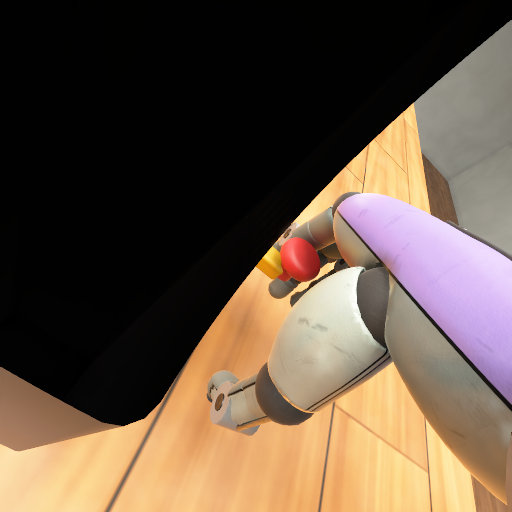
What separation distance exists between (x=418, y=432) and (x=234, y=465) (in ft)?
0.653

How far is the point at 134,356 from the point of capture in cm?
3.6

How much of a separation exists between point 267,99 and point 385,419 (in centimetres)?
30.0

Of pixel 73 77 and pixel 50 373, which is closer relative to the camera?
pixel 73 77

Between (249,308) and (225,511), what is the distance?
0.117 m

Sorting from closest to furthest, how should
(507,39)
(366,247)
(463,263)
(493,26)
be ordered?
(493,26)
(463,263)
(366,247)
(507,39)

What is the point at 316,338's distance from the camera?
0.273 feet

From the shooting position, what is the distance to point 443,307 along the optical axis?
0.061m

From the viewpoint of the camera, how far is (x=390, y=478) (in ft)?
0.774

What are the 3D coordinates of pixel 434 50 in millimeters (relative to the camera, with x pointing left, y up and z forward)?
(-11, 13, 20)

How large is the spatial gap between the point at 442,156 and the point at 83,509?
5.360m

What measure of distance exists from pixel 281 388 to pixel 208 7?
0.093 meters

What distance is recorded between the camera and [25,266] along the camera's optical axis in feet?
0.231

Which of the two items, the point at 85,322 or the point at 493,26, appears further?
the point at 85,322

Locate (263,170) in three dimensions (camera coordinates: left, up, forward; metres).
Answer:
(-0.001, 0.010, 0.035)

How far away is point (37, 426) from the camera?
0.088 feet

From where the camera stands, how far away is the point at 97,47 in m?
0.032

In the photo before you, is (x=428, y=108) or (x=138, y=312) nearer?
(x=138, y=312)

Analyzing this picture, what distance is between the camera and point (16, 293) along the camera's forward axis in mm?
82

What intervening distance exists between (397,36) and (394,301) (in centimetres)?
5.9

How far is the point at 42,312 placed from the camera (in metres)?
0.087

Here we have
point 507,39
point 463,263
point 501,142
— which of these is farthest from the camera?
point 501,142

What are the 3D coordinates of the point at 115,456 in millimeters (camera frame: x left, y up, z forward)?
(65, -93, 143)
